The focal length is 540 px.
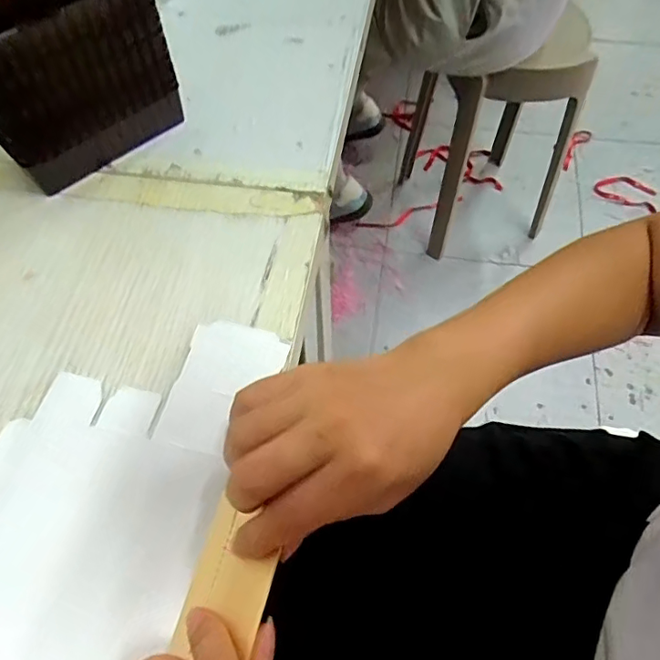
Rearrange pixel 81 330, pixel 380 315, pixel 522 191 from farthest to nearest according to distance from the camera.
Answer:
1. pixel 522 191
2. pixel 380 315
3. pixel 81 330

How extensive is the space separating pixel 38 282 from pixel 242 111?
9.78 inches

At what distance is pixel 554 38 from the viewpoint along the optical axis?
84.6 cm

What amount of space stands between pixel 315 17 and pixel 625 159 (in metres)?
1.212

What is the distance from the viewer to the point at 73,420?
0.270 meters

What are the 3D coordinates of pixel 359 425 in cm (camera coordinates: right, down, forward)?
(1.2, 3.8, 21.5)

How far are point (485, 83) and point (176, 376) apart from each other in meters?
0.819

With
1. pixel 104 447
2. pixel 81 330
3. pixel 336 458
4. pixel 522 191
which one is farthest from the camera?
pixel 522 191

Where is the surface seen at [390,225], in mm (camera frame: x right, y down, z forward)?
(147, -250, 1300)

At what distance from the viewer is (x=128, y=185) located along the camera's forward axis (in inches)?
14.00

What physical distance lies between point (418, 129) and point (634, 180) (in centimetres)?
58.6

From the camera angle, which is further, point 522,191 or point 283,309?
point 522,191

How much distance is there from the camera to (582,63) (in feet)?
2.906

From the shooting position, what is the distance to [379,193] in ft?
4.377

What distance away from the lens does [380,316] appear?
1.169 metres

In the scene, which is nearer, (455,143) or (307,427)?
(307,427)

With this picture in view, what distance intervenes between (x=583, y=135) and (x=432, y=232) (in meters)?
0.557

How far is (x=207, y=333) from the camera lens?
11.51 inches

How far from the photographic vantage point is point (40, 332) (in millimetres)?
301

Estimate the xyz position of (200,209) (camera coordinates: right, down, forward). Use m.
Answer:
(-0.082, -0.076, 0.344)

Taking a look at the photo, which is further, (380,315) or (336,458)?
(380,315)

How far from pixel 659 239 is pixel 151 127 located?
0.333 m

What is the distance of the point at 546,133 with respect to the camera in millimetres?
1389
